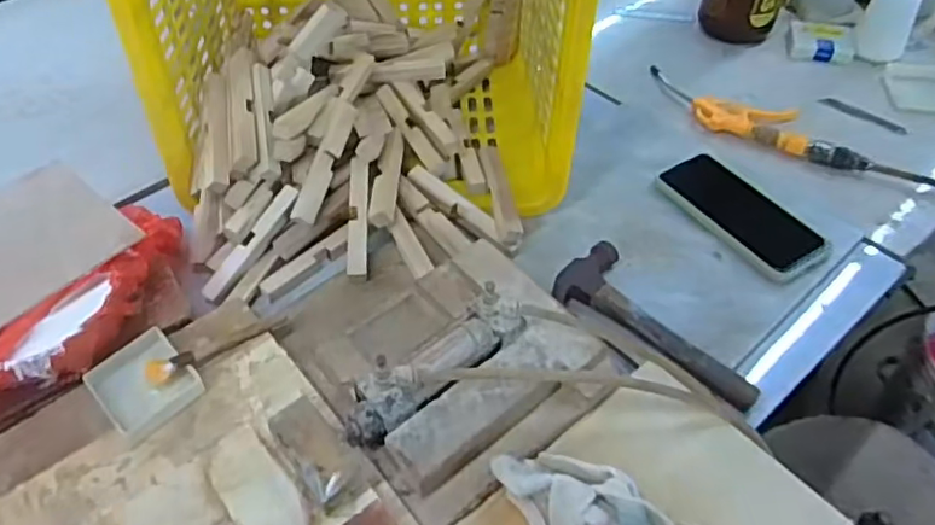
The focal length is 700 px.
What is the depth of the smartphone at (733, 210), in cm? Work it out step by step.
Edge pixels: (671, 166), (811, 267)
True size across the view: about 18.0 cm
Apparent size = sqrt((811 - 671)^2 + (267 - 166)^2) = 173 px
Distance = focal length * true size / apparent size = 700 * 18.0 / 173 = 72.8 cm
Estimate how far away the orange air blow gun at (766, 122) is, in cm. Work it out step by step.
Edge pixels: (666, 93), (881, 166)
True size across the view: about 27.5 cm
Apparent size = sqrt((881 - 666)^2 + (166 - 93)^2) = 227 px
Distance = focal length * true size / apparent size = 700 * 27.5 / 227 = 84.8 cm
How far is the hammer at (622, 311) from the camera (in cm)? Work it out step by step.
Edge pixels: (585, 254), (745, 413)
True size across the view: about 20.5 cm
Apparent size = sqrt((745 - 585)^2 + (413 - 254)^2) = 226 px
Distance = focal length * true size / apparent size = 700 * 20.5 / 226 = 63.5 cm
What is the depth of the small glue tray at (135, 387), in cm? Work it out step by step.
Edge pixels: (100, 409), (177, 351)
True size across the view: about 8.0 cm
Apparent size = sqrt((177 - 100)^2 + (409 - 351)^2) = 96 px
Distance = focal length * true size / apparent size = 700 * 8.0 / 96 = 58.3 cm
